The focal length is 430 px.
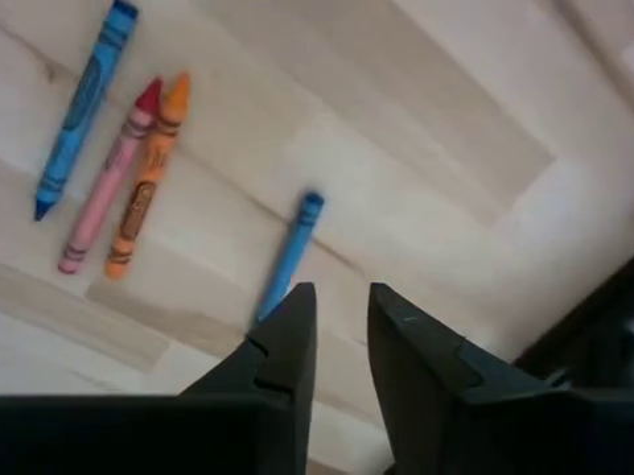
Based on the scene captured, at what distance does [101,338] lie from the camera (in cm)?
20.4

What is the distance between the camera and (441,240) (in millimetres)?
204

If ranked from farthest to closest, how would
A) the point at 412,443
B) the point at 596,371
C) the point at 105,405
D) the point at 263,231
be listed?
the point at 596,371, the point at 263,231, the point at 412,443, the point at 105,405

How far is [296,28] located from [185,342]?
152mm

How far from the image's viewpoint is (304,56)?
15.7 cm

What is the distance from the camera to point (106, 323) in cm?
20.1

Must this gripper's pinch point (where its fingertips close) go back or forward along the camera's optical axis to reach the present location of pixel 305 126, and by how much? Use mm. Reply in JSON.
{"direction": "forward", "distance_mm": 60}

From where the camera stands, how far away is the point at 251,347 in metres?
0.07

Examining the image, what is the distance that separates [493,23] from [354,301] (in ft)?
0.44

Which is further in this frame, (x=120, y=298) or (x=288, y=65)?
(x=120, y=298)

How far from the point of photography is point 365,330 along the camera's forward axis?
0.22 metres

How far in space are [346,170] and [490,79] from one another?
67mm

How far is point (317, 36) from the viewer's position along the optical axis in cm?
15.4

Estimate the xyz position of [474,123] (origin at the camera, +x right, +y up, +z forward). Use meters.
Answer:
(0.065, 0.047, 0.178)

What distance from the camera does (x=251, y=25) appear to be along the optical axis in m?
0.15

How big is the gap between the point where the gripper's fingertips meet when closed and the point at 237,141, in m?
0.09

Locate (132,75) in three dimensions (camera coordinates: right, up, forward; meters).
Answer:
(-0.066, 0.058, 0.152)

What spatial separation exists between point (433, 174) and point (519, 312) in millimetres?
100

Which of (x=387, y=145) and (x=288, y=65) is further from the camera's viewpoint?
(x=387, y=145)

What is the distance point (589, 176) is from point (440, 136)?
7.7 centimetres

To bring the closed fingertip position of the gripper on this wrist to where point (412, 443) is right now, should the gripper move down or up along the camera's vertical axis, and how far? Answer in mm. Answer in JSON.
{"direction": "down", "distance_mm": 20}

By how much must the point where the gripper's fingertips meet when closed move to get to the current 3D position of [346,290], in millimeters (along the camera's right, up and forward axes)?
(6, -8, 101)

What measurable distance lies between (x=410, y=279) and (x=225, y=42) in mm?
134

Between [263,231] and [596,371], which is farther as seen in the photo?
[596,371]

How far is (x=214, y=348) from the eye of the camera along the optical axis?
21.7cm

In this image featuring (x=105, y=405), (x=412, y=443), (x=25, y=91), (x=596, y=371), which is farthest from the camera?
(x=596, y=371)

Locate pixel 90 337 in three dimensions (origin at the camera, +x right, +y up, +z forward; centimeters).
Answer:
(-10.9, -4.8, 20.3)
